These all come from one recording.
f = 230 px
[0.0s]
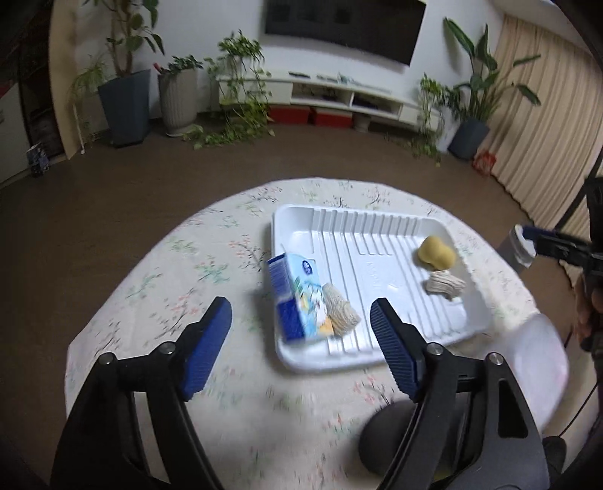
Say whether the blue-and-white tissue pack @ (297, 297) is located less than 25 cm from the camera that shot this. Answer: yes
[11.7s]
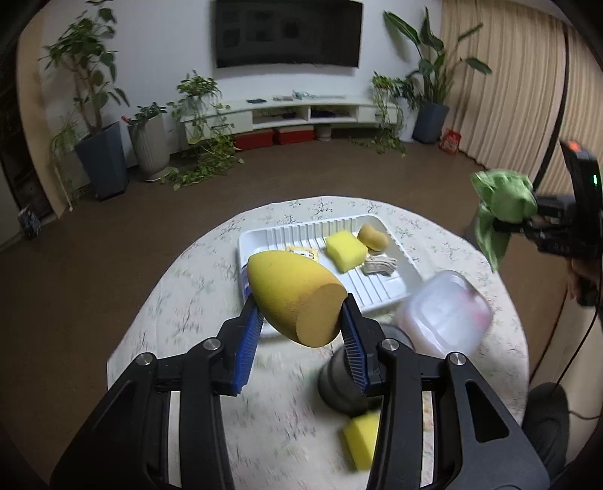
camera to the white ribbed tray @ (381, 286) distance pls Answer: 35.4 cm
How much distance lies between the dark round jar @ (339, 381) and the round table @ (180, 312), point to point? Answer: 24.6 cm
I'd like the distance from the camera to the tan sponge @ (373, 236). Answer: 39.3 cm
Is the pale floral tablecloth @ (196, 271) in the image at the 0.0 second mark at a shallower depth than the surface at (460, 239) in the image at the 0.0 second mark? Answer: yes
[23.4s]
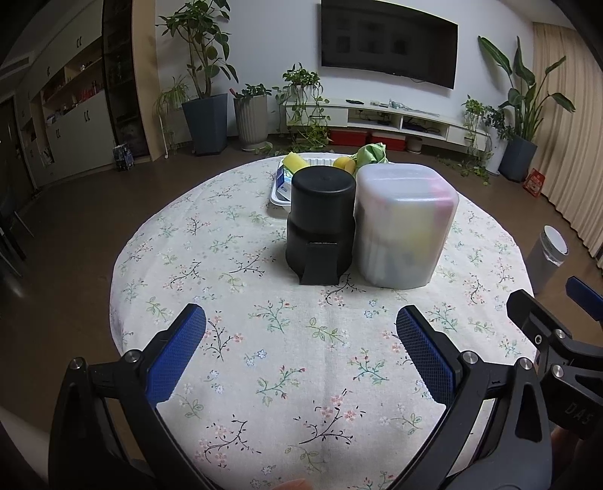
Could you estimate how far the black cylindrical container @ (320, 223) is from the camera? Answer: 23.1 cm
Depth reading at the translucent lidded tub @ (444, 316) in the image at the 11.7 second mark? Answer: 18.4 cm
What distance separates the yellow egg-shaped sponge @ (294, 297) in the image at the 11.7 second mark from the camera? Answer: 9.4 cm
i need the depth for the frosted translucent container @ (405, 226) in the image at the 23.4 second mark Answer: 20.7 cm
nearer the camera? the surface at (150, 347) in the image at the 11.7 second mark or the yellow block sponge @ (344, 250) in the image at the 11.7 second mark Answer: the surface at (150, 347) in the image at the 11.7 second mark
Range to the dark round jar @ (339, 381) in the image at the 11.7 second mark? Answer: 18.3 cm
